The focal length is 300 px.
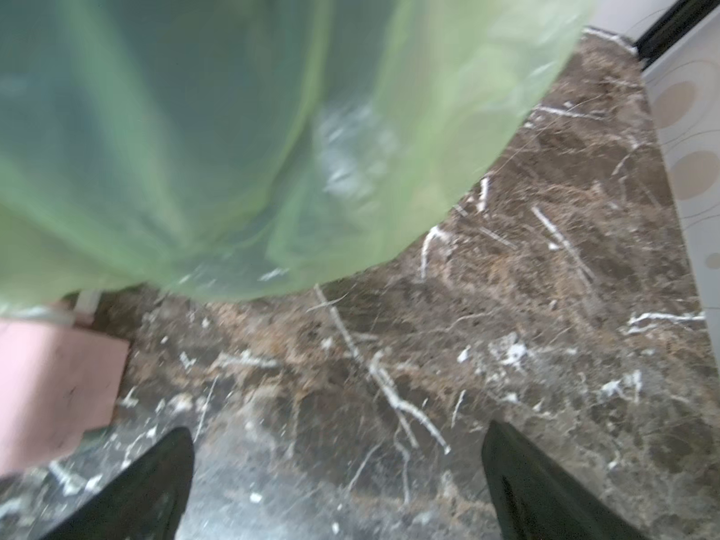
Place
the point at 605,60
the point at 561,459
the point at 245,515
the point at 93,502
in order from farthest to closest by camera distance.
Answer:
the point at 605,60 → the point at 561,459 → the point at 245,515 → the point at 93,502

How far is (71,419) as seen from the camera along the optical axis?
153 millimetres

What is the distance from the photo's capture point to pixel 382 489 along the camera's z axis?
0.215m

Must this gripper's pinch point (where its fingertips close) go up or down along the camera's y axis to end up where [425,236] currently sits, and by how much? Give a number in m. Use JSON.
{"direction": "up", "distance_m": 0.079}

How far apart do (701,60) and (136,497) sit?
27.65 inches

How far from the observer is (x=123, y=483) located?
2.63 inches

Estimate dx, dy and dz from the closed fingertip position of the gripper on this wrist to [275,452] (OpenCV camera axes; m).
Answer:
(-0.054, 0.068, 0.112)

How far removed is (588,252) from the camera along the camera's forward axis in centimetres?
31.8

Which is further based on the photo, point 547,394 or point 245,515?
point 547,394

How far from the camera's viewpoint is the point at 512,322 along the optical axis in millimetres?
276

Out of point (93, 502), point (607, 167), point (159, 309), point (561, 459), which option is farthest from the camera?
point (607, 167)

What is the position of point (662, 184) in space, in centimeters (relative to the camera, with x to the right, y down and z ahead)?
(34.9, -9.3, 37.2)

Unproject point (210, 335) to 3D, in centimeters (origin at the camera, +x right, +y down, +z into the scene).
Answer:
(-11.2, 4.5, 22.0)

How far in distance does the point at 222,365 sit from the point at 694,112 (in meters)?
0.642

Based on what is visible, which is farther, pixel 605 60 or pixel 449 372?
pixel 605 60

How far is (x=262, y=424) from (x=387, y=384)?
96 mm

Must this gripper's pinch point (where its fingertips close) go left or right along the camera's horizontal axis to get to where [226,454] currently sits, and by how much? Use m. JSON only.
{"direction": "left", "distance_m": 0.086}

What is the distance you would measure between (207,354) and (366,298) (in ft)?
0.421

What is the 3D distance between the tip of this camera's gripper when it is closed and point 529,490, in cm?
5.0

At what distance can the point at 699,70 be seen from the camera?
17.09 inches

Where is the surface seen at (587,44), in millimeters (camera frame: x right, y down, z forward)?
(308, -286, 429)

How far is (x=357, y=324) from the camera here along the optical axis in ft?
0.807

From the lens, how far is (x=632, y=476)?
0.256 m

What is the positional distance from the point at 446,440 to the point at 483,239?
0.554 feet

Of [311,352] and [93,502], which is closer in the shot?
[93,502]

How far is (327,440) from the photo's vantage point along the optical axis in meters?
0.217

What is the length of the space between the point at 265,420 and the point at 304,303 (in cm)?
8.4
